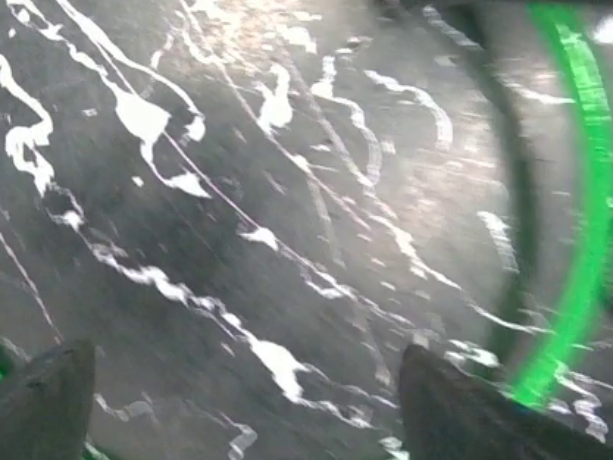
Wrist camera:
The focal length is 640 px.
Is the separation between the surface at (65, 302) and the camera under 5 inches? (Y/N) N.
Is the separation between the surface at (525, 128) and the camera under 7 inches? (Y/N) N.
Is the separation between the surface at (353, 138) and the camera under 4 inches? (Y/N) N.
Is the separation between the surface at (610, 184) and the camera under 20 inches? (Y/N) Y.
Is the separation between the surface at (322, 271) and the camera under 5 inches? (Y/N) N.
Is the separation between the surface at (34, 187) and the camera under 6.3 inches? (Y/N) N.
